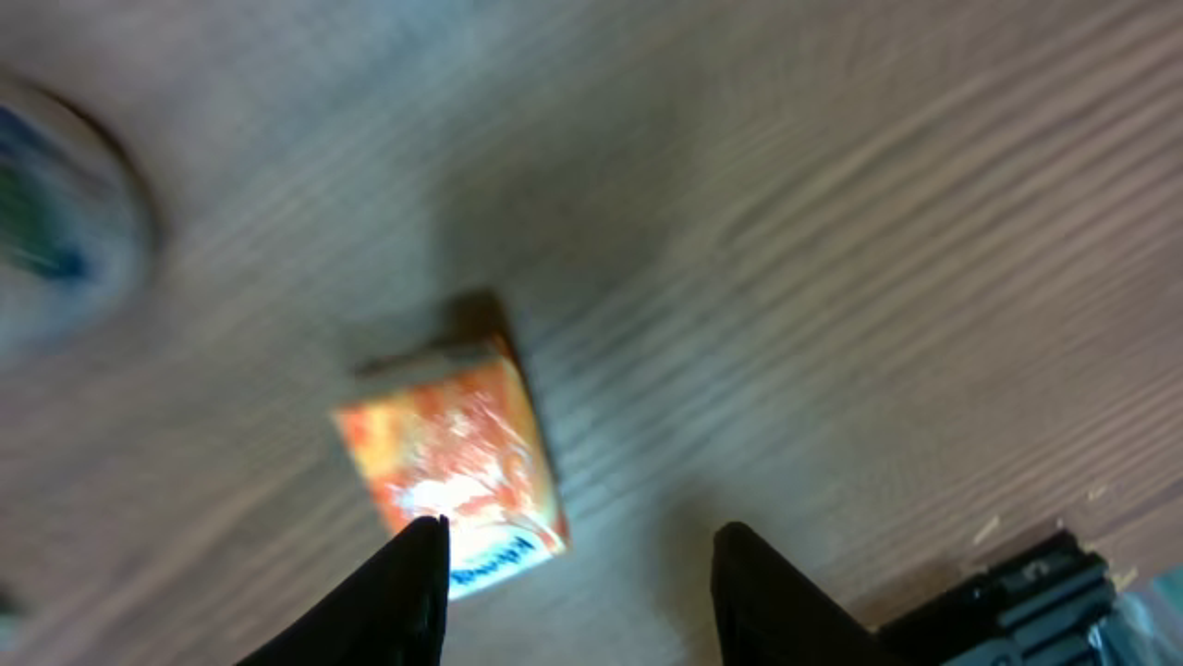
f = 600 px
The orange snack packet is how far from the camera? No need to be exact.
17cm
